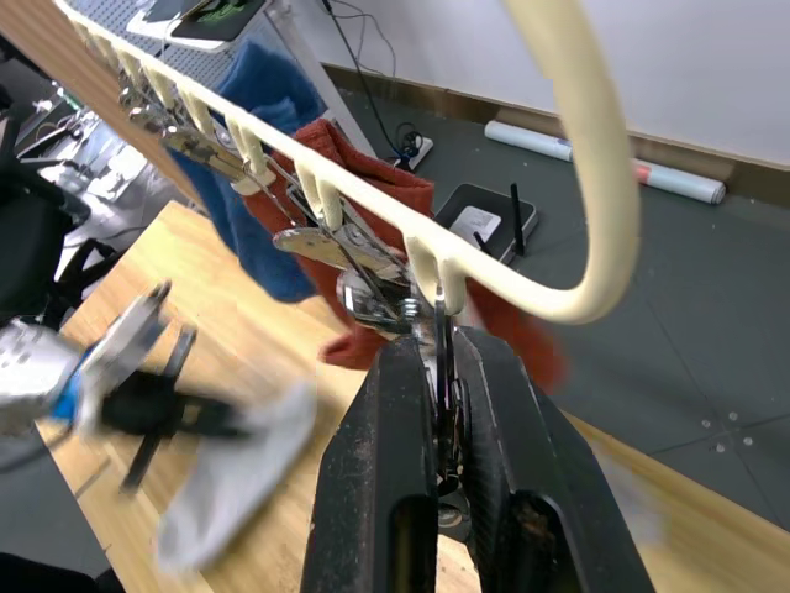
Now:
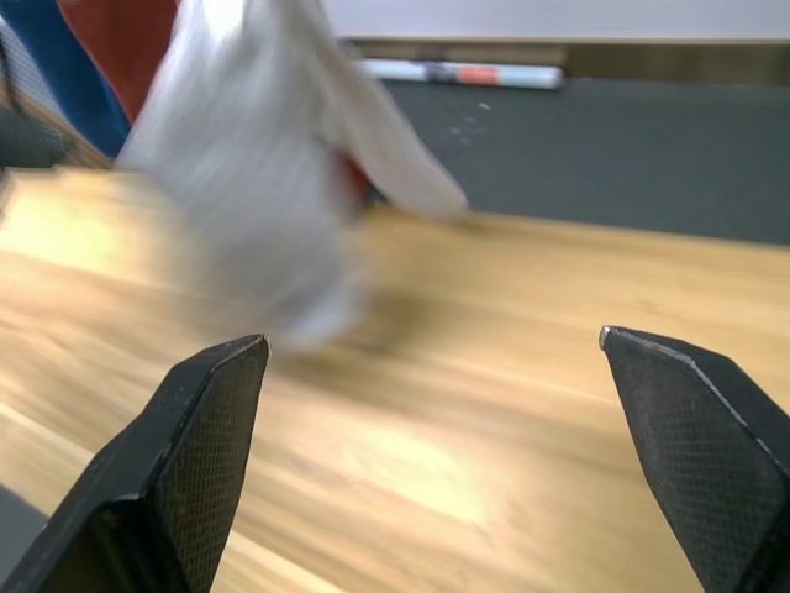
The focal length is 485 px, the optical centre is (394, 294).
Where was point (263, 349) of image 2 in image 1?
on the gripper
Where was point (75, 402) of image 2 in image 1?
[177, 474]
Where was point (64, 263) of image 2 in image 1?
[197, 323]
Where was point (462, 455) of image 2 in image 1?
out of view
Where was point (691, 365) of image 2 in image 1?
on the gripper
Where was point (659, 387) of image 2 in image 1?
on the gripper
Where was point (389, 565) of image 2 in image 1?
out of view
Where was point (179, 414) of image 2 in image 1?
on the gripper
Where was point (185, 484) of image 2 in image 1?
on the gripper
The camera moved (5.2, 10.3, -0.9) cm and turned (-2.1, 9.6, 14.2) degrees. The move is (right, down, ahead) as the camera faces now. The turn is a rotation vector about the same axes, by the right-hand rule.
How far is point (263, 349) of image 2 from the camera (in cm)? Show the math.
In image 1: it moves with the camera, so can't triangulate
Depth: about 10.6 cm
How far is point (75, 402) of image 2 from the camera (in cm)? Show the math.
In image 1: (177, 474)
Lens distortion: small
Corrected for the turn = (177, 474) rotated by (2.1, -9.6, -14.2) degrees = (131, 530)
Parallax in y = 530 - 402 = 128 px
Pixels from centre = 530 - 294 = 236 px
Depth = (focal length * move down - pixels from centre * move ahead) / parallax = (485 * 10.3 - 236 * (-0.9)) / 128 = (4995.5 - (-212.4)) / 128 = 5207.9 / 128 = 40.7 cm
